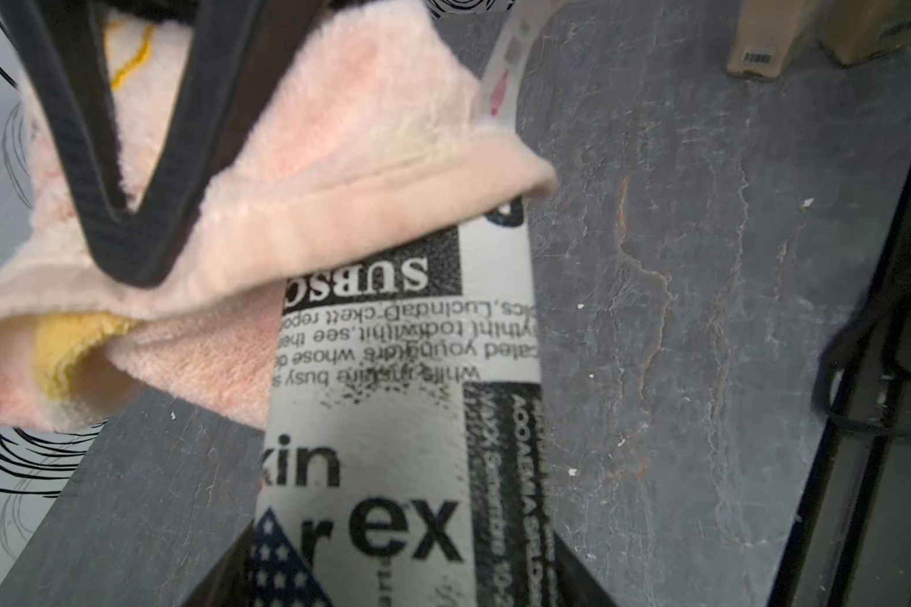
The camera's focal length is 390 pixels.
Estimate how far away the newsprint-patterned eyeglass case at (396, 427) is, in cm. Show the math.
Actual size ≈ 5.6 cm
Endpoints: (267, 427), (541, 427)
Size in pixels = 541 − 267 = 274 px
Distance = focal length × actual size ÷ size in pixels = 390 × 5.6 ÷ 274 = 8.0 cm
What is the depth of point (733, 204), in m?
0.31
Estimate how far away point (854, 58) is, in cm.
30.8
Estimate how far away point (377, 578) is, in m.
0.07
